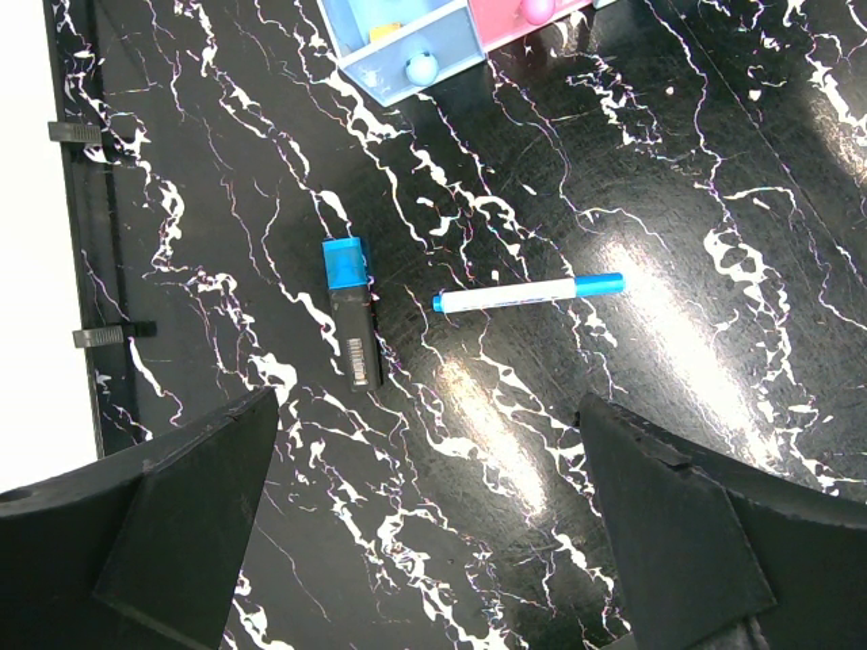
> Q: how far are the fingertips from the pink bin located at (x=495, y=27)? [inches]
Around 11.1 inches.
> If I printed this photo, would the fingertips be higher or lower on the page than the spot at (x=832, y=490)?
Higher.
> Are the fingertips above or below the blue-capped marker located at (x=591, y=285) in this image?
Below.
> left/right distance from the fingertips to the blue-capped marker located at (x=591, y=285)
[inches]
Right 4.0 inches.
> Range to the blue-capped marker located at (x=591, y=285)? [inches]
Around 13.3 inches.
